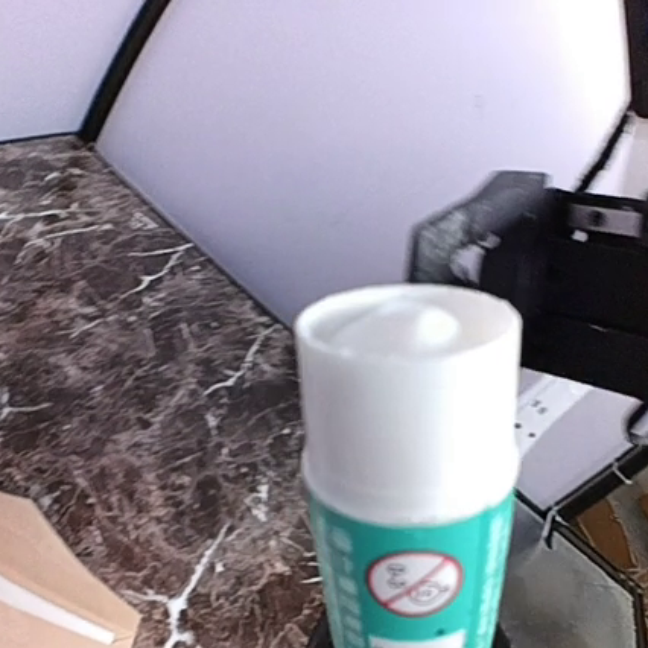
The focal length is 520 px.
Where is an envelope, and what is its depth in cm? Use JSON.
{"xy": [29, 638], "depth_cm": 25.6}
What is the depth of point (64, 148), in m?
0.625
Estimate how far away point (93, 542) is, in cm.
34.3
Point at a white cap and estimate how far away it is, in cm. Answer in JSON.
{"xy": [408, 365], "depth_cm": 4.4}
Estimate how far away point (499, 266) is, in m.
0.160
